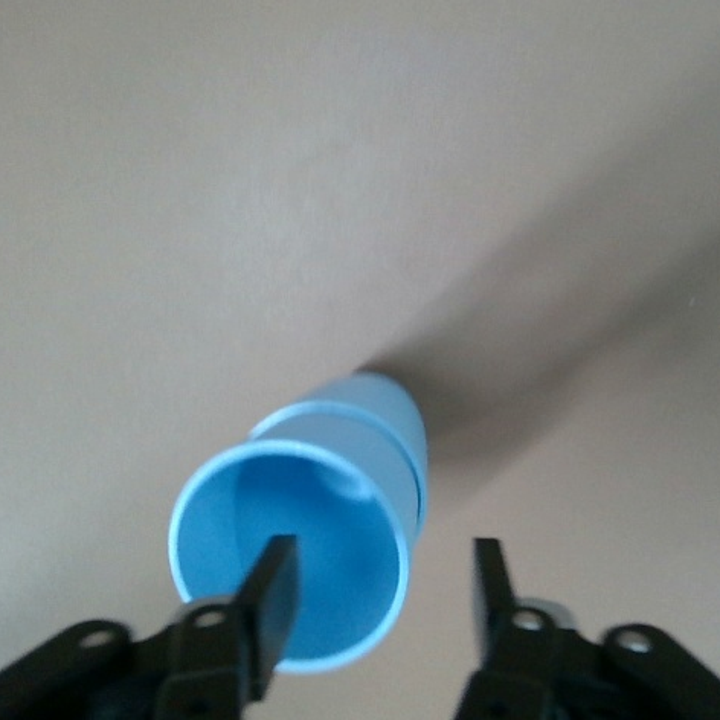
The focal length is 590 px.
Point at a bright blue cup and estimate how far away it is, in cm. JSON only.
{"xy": [321, 491], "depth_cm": 28.7}
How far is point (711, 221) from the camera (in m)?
0.30
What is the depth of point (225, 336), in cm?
33.3
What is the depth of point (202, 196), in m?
0.32
